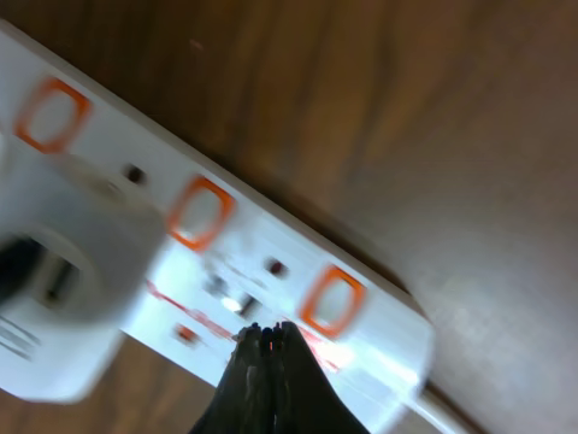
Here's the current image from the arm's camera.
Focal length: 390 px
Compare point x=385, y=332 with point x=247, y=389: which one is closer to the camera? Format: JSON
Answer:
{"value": "point x=247, y=389"}
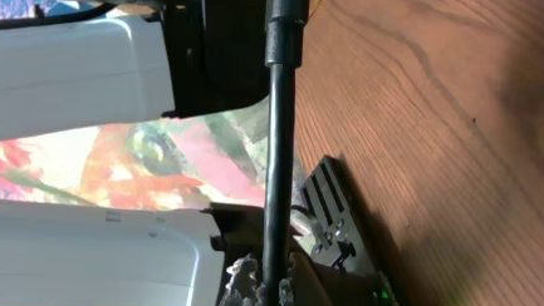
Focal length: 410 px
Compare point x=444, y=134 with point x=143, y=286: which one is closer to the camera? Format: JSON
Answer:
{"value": "point x=143, y=286"}
